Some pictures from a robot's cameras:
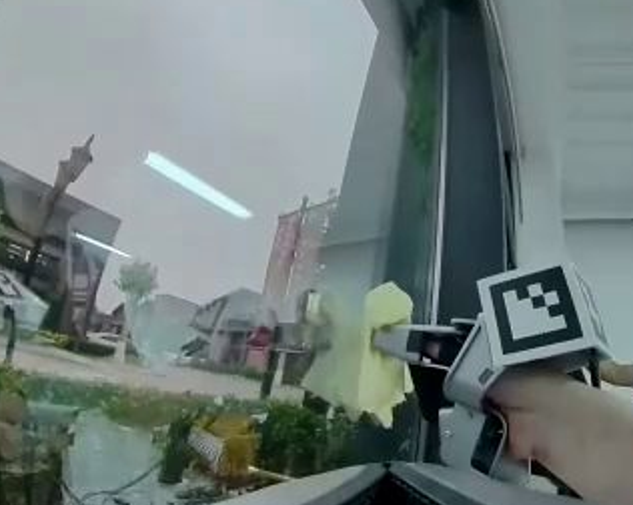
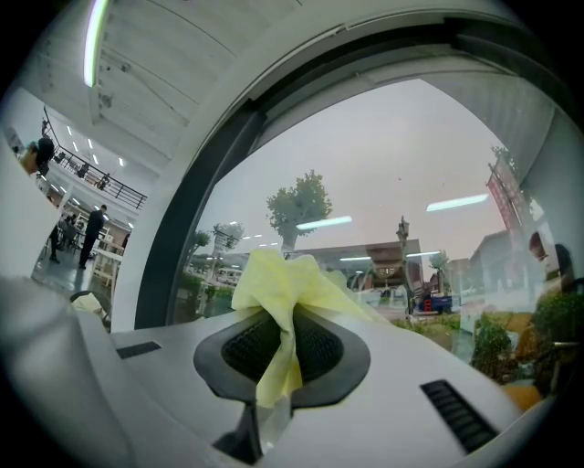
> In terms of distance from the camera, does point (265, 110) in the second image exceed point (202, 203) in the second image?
yes
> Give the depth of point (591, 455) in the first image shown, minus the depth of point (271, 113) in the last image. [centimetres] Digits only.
-82.7
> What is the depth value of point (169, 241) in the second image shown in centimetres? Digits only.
44.6
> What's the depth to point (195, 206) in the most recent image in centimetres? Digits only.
54.9
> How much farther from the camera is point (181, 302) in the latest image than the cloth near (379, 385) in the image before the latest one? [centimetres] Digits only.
16.8
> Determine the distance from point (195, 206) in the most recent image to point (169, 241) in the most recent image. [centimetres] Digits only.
19.6
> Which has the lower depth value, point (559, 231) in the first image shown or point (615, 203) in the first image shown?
point (559, 231) in the first image shown
